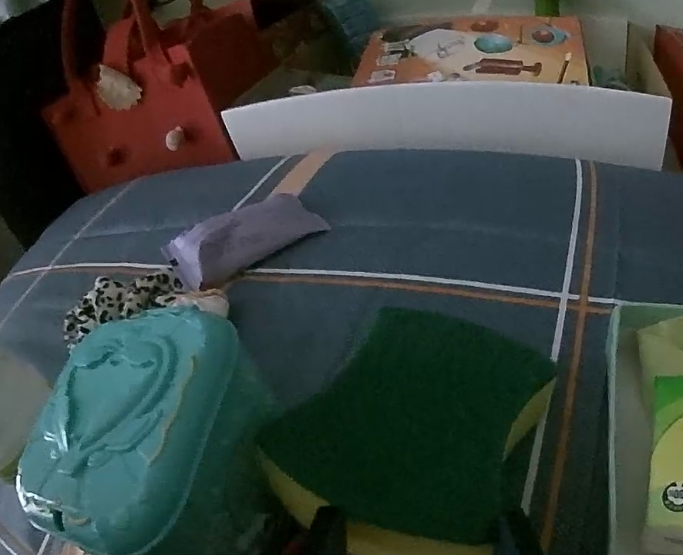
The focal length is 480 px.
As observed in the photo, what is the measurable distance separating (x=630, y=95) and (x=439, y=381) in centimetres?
29.4

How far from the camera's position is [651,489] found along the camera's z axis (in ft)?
0.36

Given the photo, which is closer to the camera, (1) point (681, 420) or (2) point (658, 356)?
(1) point (681, 420)

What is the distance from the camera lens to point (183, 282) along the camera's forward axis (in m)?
0.28

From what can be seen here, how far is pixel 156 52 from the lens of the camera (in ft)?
1.46

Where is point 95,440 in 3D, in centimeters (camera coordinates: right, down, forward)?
(-7.3, 4.2, 11.8)

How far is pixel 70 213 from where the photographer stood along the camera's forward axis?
508 millimetres

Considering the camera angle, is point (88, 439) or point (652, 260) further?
point (652, 260)

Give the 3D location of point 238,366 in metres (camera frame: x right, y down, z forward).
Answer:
(-0.031, 0.025, 0.137)

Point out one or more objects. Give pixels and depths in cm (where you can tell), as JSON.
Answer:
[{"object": "shallow tray", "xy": [623, 345]}, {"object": "green-topped sponge", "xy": [407, 415], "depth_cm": 14.1}]

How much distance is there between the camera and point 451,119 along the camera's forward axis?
0.37 meters

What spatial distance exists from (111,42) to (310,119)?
0.29 m

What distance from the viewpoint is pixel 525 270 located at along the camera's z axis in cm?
23.2

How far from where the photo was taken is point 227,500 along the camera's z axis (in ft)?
0.41

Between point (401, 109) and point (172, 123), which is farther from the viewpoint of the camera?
point (172, 123)

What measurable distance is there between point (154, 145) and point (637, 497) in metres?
0.57

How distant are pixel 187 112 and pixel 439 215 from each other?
1.088 ft

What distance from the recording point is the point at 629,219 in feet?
0.81
